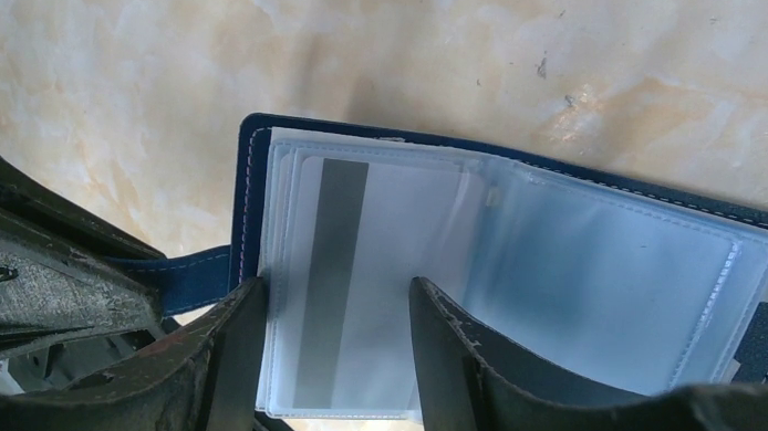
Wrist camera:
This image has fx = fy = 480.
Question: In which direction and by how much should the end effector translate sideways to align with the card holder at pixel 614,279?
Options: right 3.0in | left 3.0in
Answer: right 3.0in

